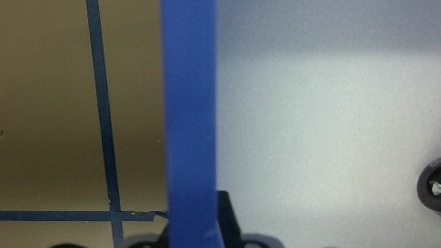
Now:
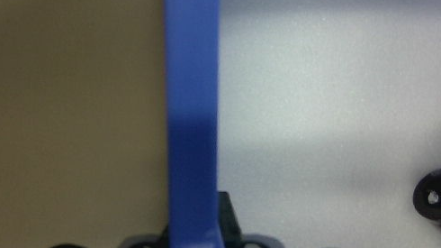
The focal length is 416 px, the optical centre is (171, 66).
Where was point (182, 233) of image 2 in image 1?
on the gripper
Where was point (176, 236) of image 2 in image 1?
on the gripper
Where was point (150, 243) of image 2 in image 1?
on the gripper
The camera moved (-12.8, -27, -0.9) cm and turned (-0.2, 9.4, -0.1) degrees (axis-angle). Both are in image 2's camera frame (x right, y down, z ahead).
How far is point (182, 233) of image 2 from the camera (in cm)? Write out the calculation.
Match in image 1: it moves with the camera, so can't triangulate
Depth by eye ≈ 9.6 cm
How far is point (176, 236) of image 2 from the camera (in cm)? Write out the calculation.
Match in image 1: it moves with the camera, so can't triangulate
Depth by eye ≈ 9.6 cm
